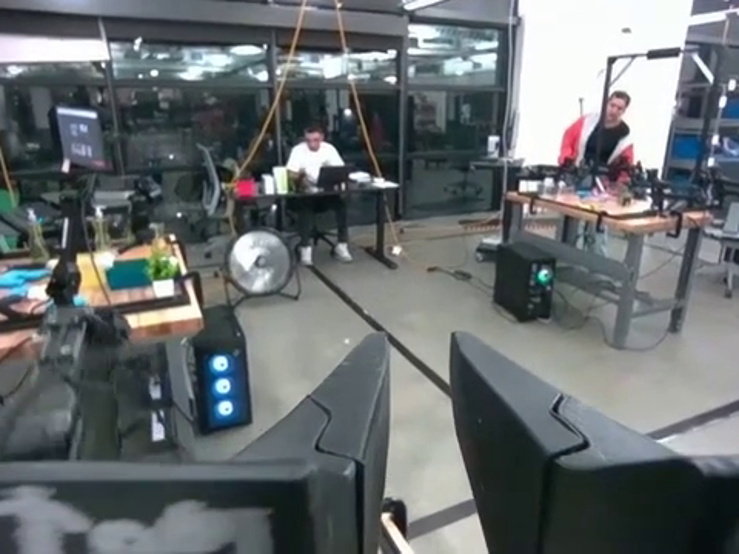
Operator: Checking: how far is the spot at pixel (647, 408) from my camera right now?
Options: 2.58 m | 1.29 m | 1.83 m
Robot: 2.58 m
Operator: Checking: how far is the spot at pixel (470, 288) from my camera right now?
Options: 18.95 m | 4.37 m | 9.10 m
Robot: 4.37 m
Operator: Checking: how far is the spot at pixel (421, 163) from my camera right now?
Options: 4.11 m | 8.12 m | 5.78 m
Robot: 5.78 m
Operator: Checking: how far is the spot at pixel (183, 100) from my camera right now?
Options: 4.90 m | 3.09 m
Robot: 4.90 m
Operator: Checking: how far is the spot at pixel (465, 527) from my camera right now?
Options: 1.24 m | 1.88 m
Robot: 1.88 m
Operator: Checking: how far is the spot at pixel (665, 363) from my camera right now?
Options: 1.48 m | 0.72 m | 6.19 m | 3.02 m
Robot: 3.02 m
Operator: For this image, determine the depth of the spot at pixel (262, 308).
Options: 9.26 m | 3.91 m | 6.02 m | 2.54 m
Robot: 3.91 m
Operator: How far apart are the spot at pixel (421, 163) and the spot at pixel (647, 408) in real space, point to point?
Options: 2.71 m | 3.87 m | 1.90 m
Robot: 3.87 m
